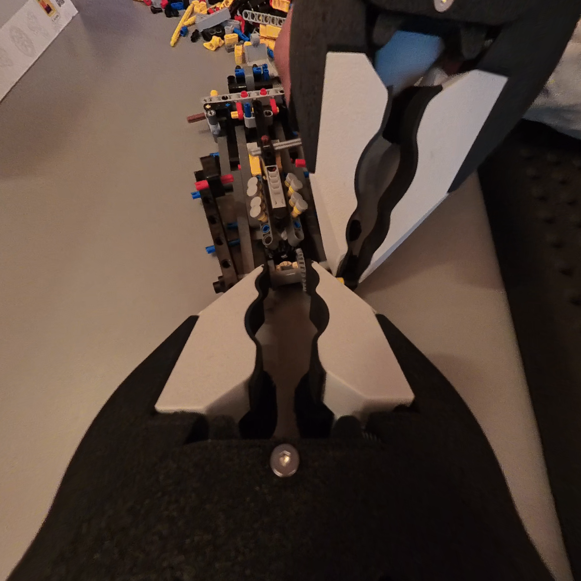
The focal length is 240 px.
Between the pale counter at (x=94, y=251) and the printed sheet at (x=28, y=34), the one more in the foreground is the pale counter.
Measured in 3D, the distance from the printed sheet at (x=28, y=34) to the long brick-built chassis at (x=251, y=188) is 12 in.
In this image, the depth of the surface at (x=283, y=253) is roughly 6 in.
